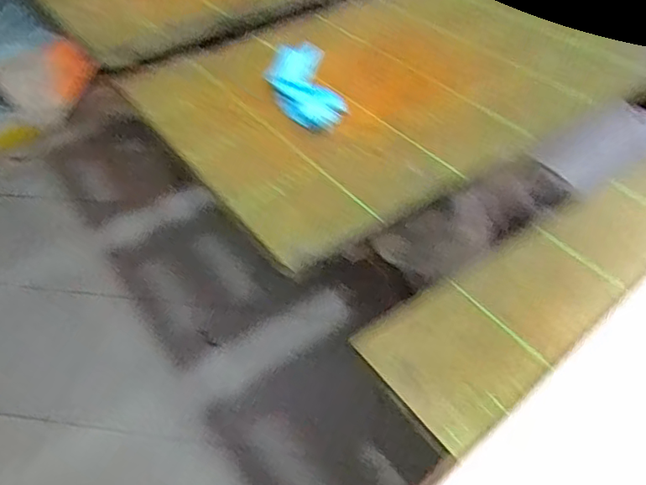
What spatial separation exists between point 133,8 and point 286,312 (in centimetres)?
97.6

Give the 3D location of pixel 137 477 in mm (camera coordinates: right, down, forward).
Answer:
(-470, 595, 1455)

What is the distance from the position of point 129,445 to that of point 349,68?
120.4 centimetres

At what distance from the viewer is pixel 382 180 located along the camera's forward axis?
572 millimetres

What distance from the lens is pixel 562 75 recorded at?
0.732 m

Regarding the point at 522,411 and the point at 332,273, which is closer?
the point at 522,411

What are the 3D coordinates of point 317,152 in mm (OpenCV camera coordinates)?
(-6, -98, 627)

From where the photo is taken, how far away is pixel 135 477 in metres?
1.455

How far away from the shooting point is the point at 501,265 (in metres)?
0.486

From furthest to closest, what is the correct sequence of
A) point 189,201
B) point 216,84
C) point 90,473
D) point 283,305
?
1. point 189,201
2. point 283,305
3. point 90,473
4. point 216,84

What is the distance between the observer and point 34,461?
144.9 centimetres

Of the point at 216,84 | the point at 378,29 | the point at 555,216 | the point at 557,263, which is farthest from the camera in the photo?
the point at 378,29

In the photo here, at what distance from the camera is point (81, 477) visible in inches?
56.94

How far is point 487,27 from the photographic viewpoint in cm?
84.7

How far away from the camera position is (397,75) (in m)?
0.764

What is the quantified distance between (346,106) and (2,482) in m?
1.355

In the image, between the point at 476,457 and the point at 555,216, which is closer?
the point at 476,457

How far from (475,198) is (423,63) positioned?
0.306 metres

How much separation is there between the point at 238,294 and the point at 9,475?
74.6 cm

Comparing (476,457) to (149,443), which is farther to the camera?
(149,443)

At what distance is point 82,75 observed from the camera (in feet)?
8.341

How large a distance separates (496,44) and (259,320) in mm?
1121

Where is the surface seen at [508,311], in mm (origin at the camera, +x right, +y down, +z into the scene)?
(146, 54, 453)
